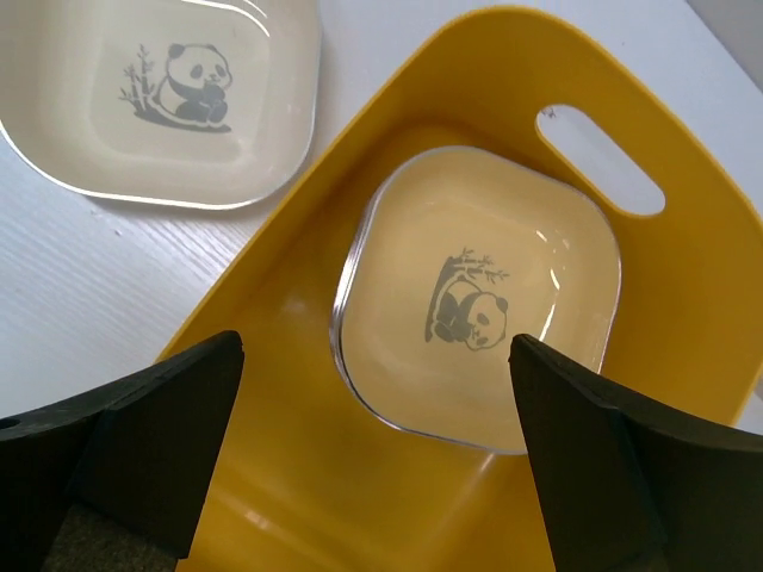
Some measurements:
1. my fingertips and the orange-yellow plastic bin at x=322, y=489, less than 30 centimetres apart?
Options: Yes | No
Yes
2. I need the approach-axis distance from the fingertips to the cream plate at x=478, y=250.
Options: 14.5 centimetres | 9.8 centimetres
9.8 centimetres
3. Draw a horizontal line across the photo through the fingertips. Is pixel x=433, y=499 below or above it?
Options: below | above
below
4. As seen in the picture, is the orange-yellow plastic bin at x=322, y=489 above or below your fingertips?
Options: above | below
below
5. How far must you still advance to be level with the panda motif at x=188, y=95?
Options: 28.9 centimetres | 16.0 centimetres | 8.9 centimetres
16.0 centimetres
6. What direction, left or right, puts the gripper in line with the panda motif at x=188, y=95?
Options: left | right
left
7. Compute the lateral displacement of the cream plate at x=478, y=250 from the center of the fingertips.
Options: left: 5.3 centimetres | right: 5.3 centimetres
right: 5.3 centimetres
